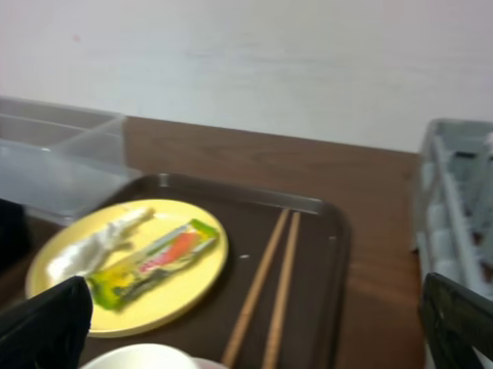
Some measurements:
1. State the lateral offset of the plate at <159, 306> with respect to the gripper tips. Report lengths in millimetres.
left 79 millimetres
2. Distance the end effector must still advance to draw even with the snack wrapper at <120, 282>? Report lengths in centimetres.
17.0 centimetres
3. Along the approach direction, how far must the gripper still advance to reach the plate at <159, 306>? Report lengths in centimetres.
14.9 centimetres
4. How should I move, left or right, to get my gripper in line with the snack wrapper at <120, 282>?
left
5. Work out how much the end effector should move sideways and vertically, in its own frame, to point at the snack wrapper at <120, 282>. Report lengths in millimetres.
left 120 millimetres, down 141 millimetres
